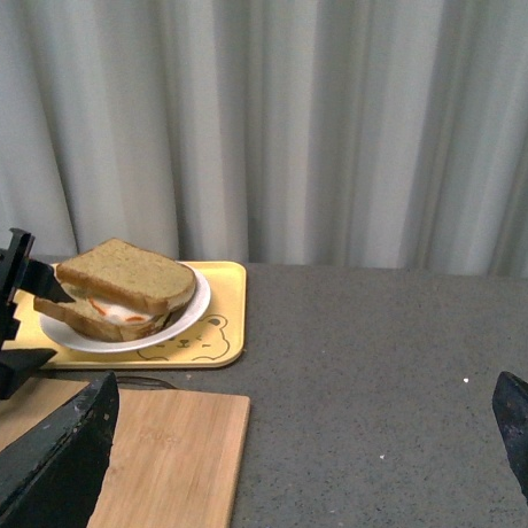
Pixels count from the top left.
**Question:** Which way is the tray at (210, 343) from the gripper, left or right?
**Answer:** left

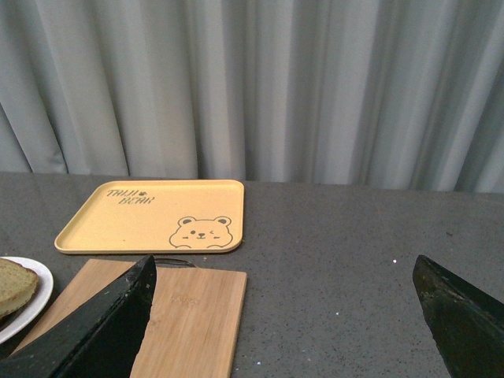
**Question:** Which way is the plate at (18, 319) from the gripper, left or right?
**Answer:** left

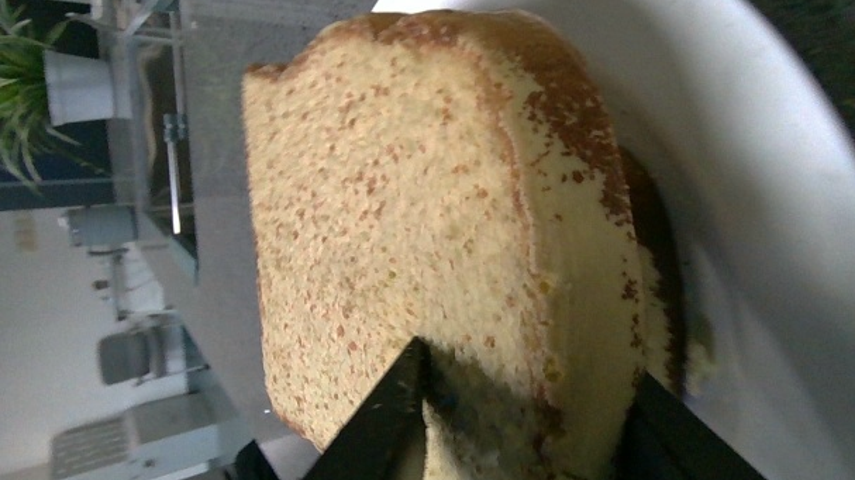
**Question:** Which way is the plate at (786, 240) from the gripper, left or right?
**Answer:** right

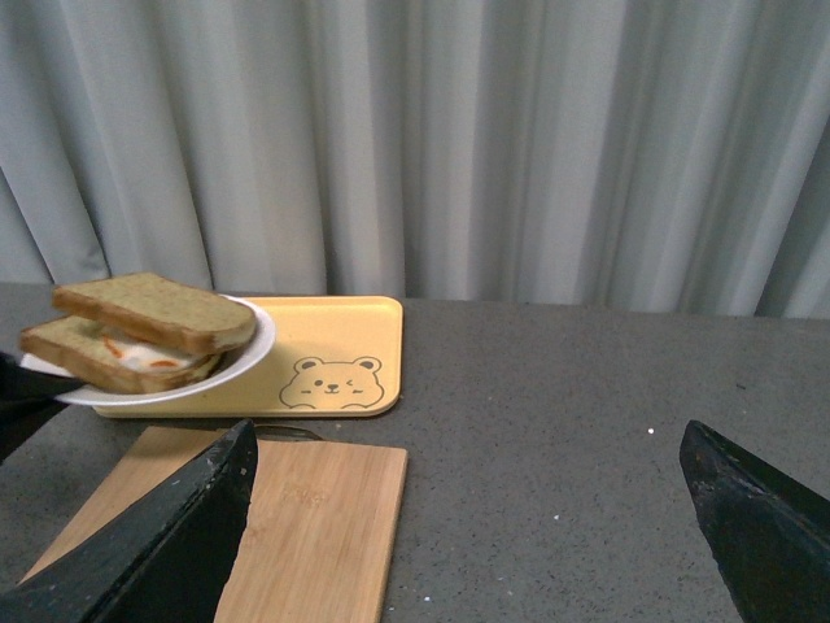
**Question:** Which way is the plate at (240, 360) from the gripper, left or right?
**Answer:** left

